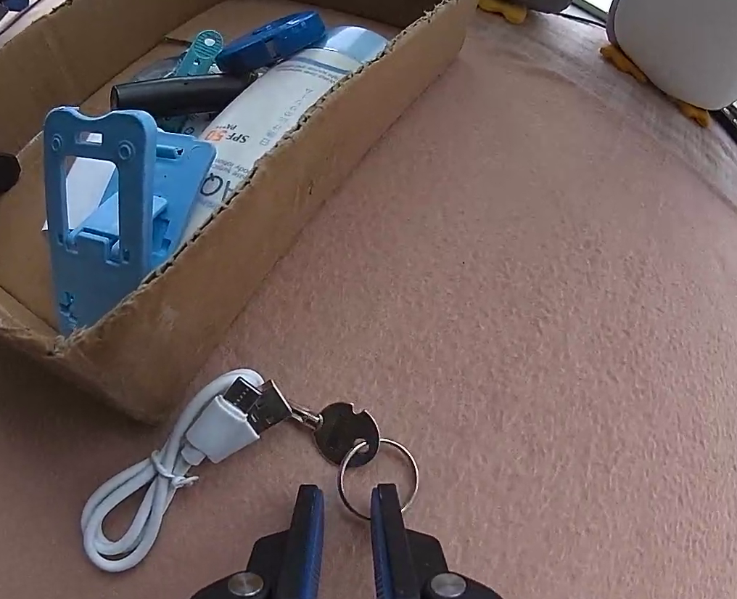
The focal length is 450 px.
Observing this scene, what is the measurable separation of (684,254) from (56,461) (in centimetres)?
29.2

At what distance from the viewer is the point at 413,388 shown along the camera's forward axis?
0.469ft

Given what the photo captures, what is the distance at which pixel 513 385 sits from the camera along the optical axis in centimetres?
14.7

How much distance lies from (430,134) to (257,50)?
8.7 centimetres

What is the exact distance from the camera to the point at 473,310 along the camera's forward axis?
0.159 m

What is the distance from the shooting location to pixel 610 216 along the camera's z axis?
0.194 m

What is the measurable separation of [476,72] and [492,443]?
0.206 metres

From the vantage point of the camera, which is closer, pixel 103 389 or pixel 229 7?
pixel 103 389

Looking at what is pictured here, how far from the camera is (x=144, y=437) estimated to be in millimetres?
125

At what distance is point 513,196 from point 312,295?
0.329 ft

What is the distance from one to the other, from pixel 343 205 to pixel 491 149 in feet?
0.265

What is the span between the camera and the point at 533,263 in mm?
173

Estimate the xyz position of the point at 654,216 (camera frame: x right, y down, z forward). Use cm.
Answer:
(15.1, -5.1, 20.1)

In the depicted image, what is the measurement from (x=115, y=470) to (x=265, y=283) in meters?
0.082

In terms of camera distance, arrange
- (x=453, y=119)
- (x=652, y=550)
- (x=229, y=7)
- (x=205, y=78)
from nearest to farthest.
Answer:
1. (x=652, y=550)
2. (x=205, y=78)
3. (x=453, y=119)
4. (x=229, y=7)

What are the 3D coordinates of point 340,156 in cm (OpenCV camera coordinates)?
(-0.9, -4.9, 14.6)

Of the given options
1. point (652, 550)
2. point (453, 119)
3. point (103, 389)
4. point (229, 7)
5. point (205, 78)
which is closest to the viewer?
point (103, 389)

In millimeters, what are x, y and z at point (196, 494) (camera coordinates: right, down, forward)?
(-52, 58, 119)

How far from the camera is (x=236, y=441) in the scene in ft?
0.385

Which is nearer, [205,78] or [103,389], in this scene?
[103,389]

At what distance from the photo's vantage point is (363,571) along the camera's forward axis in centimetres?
11.5

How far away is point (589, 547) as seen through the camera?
12.4 cm

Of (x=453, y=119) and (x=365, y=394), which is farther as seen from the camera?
(x=453, y=119)
